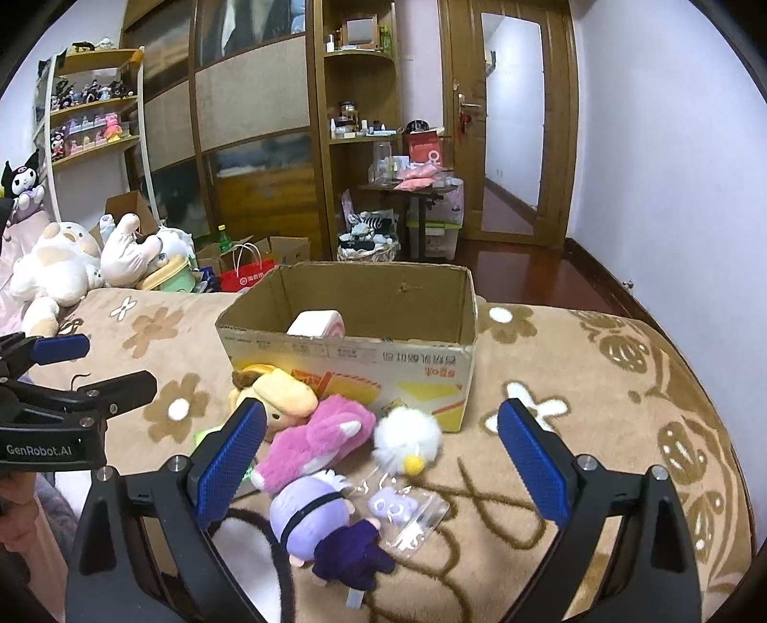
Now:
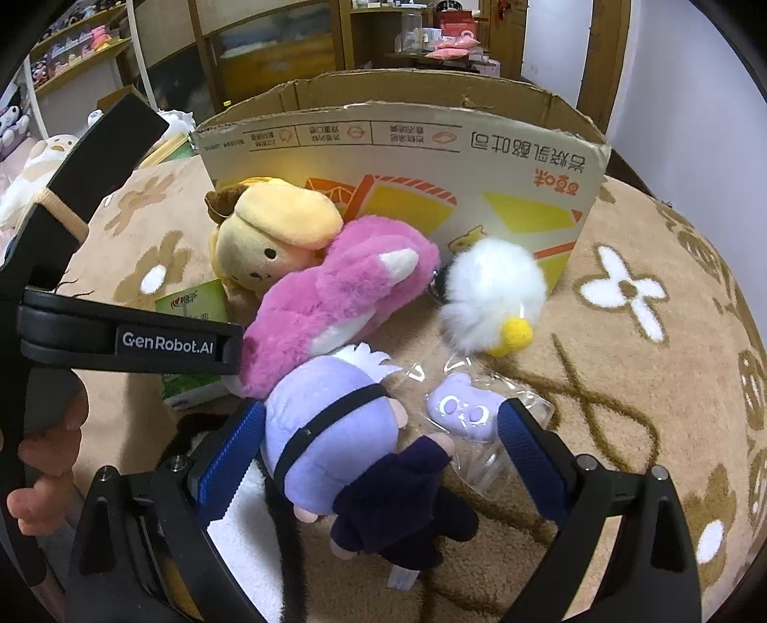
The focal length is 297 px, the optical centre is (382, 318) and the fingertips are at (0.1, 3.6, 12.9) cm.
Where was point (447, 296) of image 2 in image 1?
[375, 445]
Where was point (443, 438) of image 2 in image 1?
[374, 520]
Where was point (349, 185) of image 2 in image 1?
[317, 376]
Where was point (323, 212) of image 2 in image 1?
[306, 397]
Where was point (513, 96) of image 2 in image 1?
[437, 278]
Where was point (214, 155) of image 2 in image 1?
[231, 343]
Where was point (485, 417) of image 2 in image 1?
[401, 511]
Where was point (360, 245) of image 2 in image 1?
[329, 418]
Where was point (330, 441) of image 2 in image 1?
[311, 519]
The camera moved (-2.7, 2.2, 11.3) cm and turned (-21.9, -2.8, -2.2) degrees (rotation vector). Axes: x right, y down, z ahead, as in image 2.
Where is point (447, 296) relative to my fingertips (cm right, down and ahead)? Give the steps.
In image 1: (375, 445)
Lens distortion: small
Corrected for the turn = (375, 445) rotated by (21.9, 2.8, 2.2) degrees = (387, 324)
Disparity in x = 387 − 447 = -60 px
Pixels from centre = 387 − 382 = 5 px
Depth = (focal length × move right − pixels from centre × move ahead) / disparity = (297 × (-2.7) − 5 × 11.3) / (-60) = (-801.9 − 56.5) / (-60) = -858.4 / (-60) = 14.3 cm
Right of the camera = (x − centre x) × depth / focal length = (447 − 382) × 14.3 / 297 = 3.1 cm
Down from the camera = (y − centre y) × depth / focal length = (296 − 318) × 14.3 / 297 = -1.1 cm
From the fingertips = (right, down, depth) − fingertips = (3.1, -1.1, 14.3) − (0.1, 3.6, 12.9) = (3.0, -4.7, 1.4) cm
If I closed now, would that point be between the fingertips? no
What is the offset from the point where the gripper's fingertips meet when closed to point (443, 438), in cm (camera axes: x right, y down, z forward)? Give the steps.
In image 1: (374, 520)
Lens distortion: too large to triangulate
Depth by eye ≈ 11.3 cm
Right of the camera ≈ 2.5 cm
Down from the camera ≈ 4.9 cm
From the fingertips = (right, down, depth) − fingertips = (2.5, 4.9, 11.3) − (0.1, 3.6, 12.9) = (2.4, 1.3, -1.6) cm
If I closed now, would that point be between the fingertips? maybe
